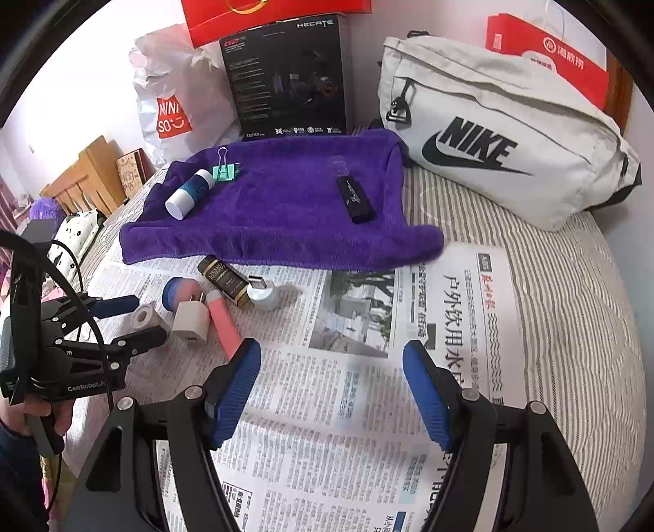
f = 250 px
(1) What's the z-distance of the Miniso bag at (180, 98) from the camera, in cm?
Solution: 27.7 cm.
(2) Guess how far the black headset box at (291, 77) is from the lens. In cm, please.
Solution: 31.3 cm.
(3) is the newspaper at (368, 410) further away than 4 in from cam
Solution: Yes.
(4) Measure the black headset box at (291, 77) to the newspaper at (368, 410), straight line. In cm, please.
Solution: 45.8 cm.
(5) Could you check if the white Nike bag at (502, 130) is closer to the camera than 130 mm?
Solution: No.
